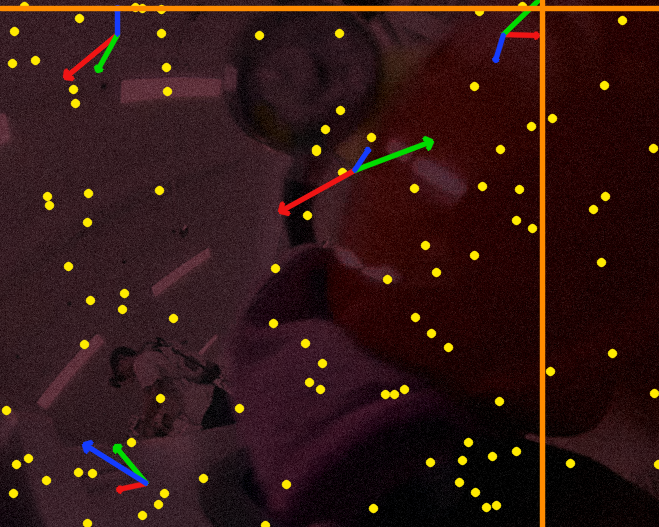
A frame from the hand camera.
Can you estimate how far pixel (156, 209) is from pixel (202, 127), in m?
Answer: 1.24m.
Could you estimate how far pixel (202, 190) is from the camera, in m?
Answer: 3.41m.
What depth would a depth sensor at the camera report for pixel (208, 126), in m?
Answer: 2.84m.
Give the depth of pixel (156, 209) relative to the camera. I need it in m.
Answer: 2.90m.
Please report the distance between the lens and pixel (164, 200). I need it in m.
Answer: 2.94m.
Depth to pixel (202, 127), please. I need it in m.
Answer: 2.78m.
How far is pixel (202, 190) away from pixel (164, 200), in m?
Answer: 0.62m.
